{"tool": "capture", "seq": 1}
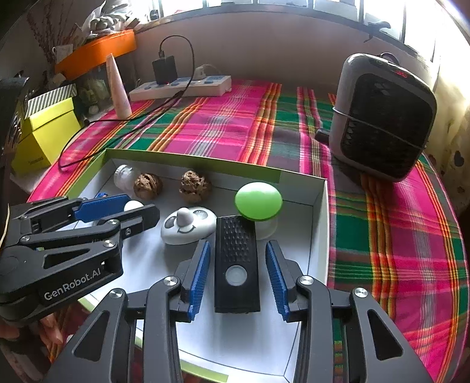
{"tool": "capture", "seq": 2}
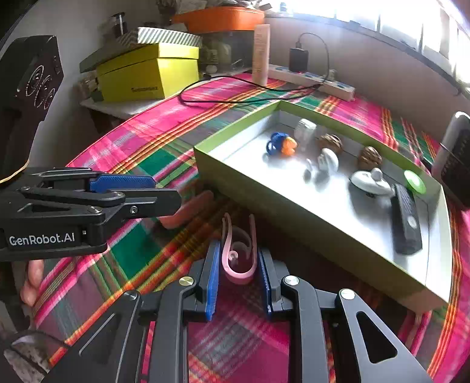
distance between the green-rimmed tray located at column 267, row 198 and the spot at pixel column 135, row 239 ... 10.9 centimeters
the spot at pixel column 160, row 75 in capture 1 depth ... 34.9 centimeters
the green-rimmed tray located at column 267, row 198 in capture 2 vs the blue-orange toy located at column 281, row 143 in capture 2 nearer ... the green-rimmed tray
